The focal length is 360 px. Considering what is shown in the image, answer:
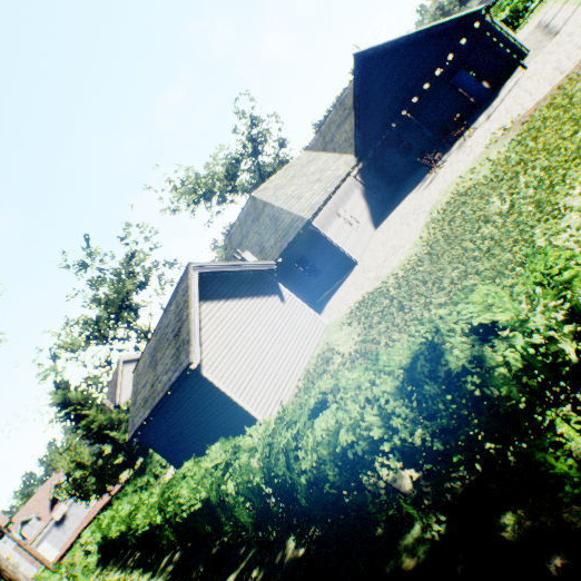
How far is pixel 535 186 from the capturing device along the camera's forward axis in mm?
7760

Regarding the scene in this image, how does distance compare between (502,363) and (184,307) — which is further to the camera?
(184,307)

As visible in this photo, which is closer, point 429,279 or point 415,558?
point 415,558

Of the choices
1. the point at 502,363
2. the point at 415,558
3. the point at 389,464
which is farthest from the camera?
the point at 415,558

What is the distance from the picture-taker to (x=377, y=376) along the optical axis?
13.1 feet

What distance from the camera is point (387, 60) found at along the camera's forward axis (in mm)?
20927

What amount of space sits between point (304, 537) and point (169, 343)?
9407mm

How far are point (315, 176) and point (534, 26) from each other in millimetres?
17542

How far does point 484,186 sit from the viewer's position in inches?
408

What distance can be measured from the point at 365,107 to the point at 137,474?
30.2 meters

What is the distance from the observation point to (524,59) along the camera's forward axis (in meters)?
18.3

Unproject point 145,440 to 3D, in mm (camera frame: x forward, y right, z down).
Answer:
(18573, -7457, 7566)

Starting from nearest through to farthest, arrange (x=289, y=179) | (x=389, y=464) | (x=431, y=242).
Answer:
(x=389, y=464), (x=431, y=242), (x=289, y=179)

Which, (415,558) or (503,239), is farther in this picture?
(503,239)

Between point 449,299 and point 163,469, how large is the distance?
26.2 metres

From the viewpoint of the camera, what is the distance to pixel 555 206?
6.62 meters

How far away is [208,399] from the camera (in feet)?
40.9

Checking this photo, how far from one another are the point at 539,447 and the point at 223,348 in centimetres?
1056

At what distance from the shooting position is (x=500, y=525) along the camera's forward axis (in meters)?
3.67

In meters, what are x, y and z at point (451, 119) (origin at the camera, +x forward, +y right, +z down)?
(21.56, 9.88, -10.59)

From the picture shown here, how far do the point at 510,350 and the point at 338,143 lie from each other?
27.8 meters

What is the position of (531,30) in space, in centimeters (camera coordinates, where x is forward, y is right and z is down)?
(2293, 1595, -1730)

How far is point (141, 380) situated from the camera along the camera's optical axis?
58.8ft
